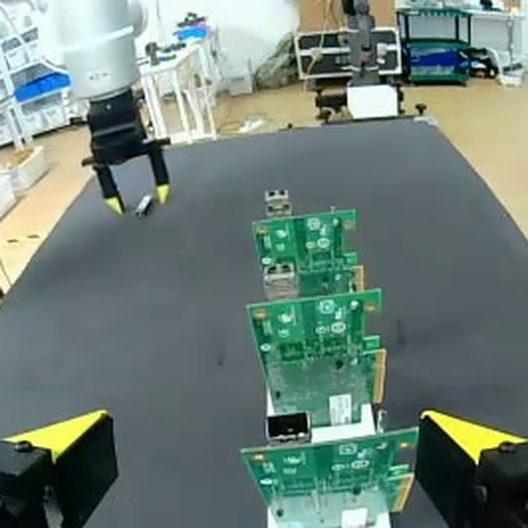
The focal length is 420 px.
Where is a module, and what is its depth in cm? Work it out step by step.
Location: (318, 356)
Edge pixels: (263, 368), (383, 354)
Size in the image = √((383 − 263)² + (368 − 354)²) = 121 px
Actual size ≈ 6.8 cm
Distance = focal length × actual size / size in the image = 420 × 6.8 / 121 = 23.6 cm
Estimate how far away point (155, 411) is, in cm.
33.3
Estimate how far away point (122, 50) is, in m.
0.439
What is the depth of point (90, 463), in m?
0.090
